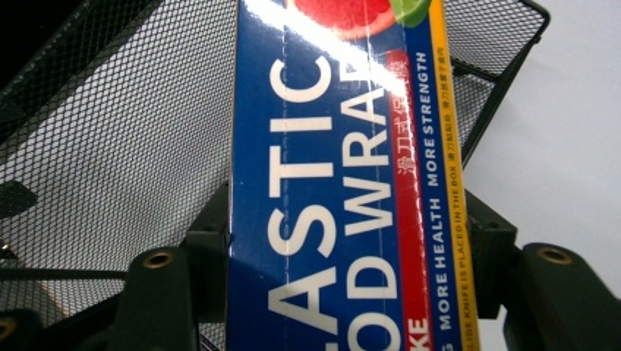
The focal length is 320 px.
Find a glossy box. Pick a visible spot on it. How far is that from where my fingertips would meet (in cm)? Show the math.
Where the fingertips would meet: at (334, 199), depth: about 11.2 cm
Glossy box: at (337, 182), depth: about 7.7 cm
Forward = object depth - fingertip depth = 7.7 - 11.2 = -3.5 cm
Right of the fingertips: about -0.2 cm
Down from the fingertips: about -0.7 cm
Straight-line distance = sqrt(forward^2 + right^2 + down^2) = sqrt((-3.5)^2 + (-0.2)^2 + (-0.7)^2) = 3.6 cm
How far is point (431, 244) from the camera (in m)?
0.073
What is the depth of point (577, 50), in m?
0.263
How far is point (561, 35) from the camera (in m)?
0.269
